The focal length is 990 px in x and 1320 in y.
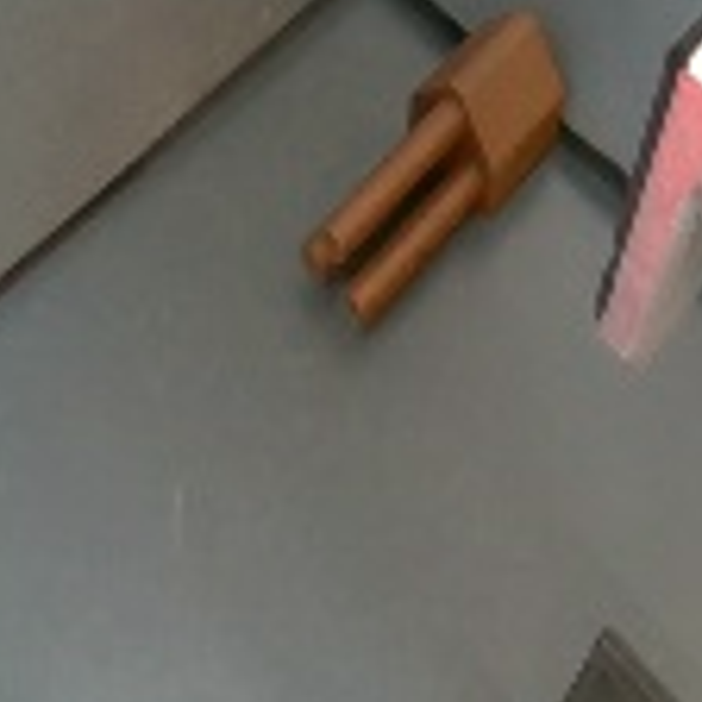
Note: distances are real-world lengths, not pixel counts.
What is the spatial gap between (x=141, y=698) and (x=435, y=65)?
0.210 metres

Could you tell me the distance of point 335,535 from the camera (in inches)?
12.05

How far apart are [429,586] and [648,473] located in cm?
7.6

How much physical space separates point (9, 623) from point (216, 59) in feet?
0.554

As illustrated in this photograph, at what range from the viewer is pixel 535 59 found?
34.3 cm

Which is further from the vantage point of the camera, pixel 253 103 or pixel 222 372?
pixel 253 103

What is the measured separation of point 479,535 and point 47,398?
0.144 metres

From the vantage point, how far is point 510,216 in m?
0.355

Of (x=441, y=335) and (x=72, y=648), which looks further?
(x=441, y=335)

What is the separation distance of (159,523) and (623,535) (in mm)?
143

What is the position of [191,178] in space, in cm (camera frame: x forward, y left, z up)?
(36.2, 5.9, 4.8)

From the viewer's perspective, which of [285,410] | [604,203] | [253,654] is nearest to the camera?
[253,654]

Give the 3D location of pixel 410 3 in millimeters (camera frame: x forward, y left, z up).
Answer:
(398, -25, 108)

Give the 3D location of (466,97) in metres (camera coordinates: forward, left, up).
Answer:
(0.330, -0.039, 0.065)

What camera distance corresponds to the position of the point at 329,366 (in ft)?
1.083

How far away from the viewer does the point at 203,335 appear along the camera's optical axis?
33.5 cm

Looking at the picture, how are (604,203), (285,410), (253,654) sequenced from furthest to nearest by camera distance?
(604,203) > (285,410) > (253,654)

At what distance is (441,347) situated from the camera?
33.3 cm

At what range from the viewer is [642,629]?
29.4 centimetres

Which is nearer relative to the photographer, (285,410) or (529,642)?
(529,642)

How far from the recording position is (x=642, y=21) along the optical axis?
34.4 centimetres

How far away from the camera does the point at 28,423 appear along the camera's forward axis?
32.2cm

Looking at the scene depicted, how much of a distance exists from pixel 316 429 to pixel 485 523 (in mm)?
58
